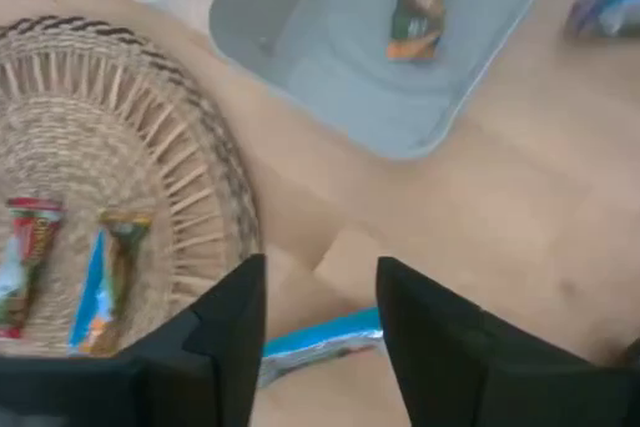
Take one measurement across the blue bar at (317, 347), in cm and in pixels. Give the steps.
Actual size ≈ 2.3 cm
Edge pixels: (311, 326), (322, 360)
Size in the image = sqrt((322 - 311)^2 + (360 - 326)^2) = 36 px
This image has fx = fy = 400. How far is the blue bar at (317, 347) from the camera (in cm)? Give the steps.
Depth = focal length * actual size / size in the image = 400 * 2.3 / 36 = 25.6 cm
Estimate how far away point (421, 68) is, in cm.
25.0
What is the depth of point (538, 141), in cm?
23.6
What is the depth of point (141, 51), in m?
0.306
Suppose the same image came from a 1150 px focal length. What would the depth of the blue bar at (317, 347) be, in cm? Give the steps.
Depth = focal length * actual size / size in the image = 1150 * 2.3 / 36 = 73.5 cm
